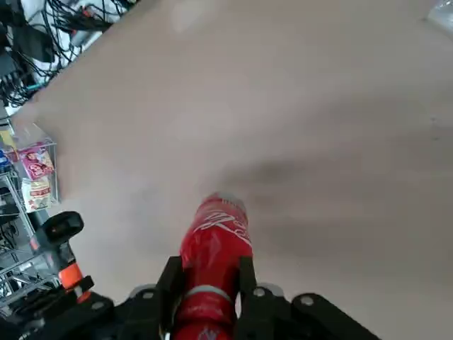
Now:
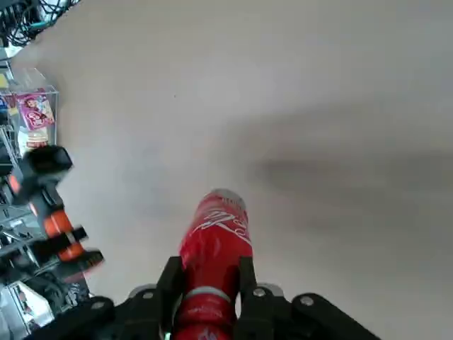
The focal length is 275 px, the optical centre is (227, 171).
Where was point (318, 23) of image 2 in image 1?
[264, 73]
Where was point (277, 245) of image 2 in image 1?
[262, 265]
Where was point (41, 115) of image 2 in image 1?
[41, 166]
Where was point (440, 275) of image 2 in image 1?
[400, 278]
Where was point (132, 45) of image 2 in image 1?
[116, 99]
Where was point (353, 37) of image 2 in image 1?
[293, 83]
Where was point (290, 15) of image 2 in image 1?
[242, 68]
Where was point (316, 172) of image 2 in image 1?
[284, 197]
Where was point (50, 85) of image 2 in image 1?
[48, 137]
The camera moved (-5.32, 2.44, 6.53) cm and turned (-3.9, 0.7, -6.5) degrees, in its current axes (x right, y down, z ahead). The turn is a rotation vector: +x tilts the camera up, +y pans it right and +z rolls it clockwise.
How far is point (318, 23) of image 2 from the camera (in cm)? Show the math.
Same point in image 1: (264, 73)
Lens distortion: small
Without the rotation = (264, 73) rotated by (3.9, -0.7, 6.5) degrees = (274, 56)
Shift in x = 274 - 318 = -44 px
Pixels from centre = 274 - 227 = 47 px
Depth = (focal length × move right - pixels from centre × move ahead) / shift = (275 × (-5.32) - 47 × 6.53) / (-44) = (-1463 - 306.91) / (-44) = -1769.91 / (-44) = 40.2 cm
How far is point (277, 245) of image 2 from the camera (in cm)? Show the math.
Same point in image 1: (262, 265)
Lens distortion: small
Without the rotation = (262, 265) rotated by (3.9, -0.7, 6.5) degrees = (248, 248)
Shift in x = 248 - 277 = -29 px
Pixels from centre = 248 - 227 = 21 px
Depth = (focal length × move right - pixels from centre × move ahead) / shift = (275 × (-5.32) - 21 × 6.53) / (-29) = (-1463 - 137.13) / (-29) = -1600.13 / (-29) = 55.2 cm
